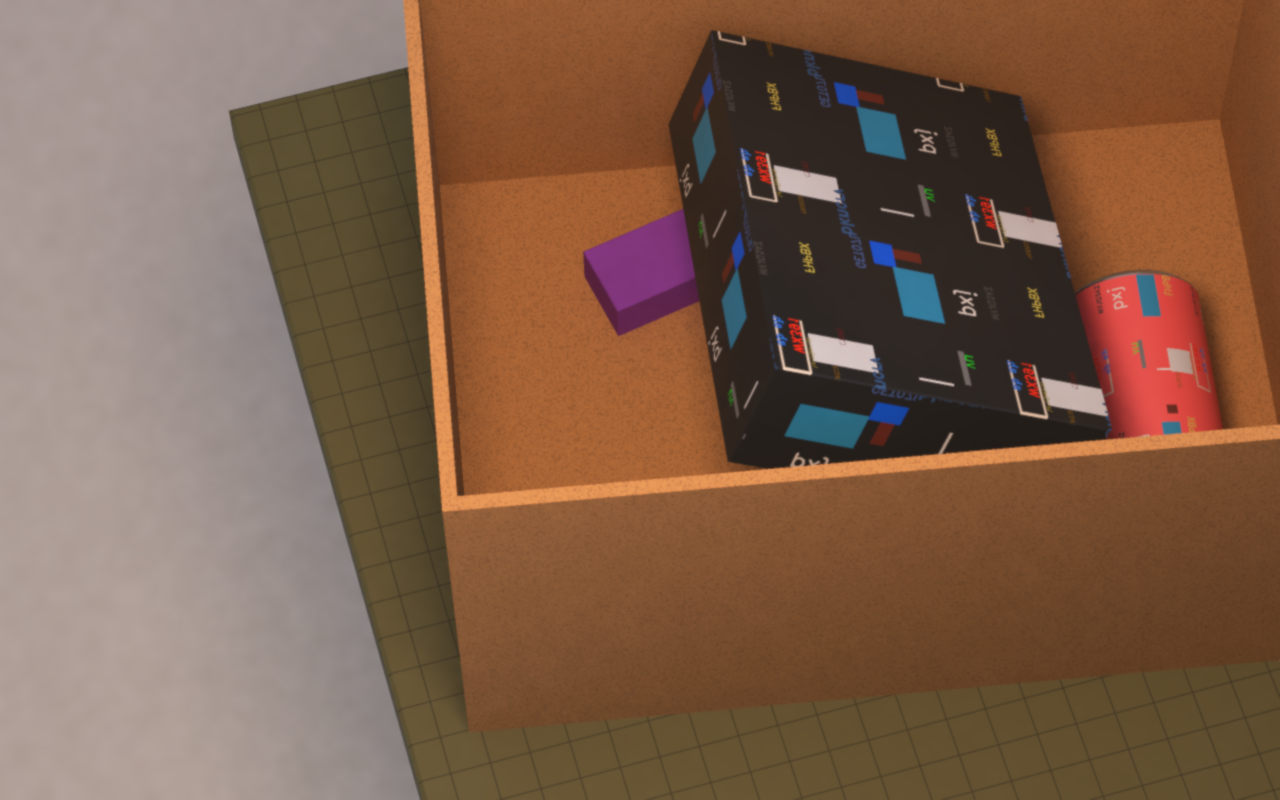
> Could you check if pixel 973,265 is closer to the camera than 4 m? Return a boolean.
true
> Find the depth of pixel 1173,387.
1.88 m
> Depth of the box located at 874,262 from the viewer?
1.80 m
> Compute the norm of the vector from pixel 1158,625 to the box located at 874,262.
0.21 m
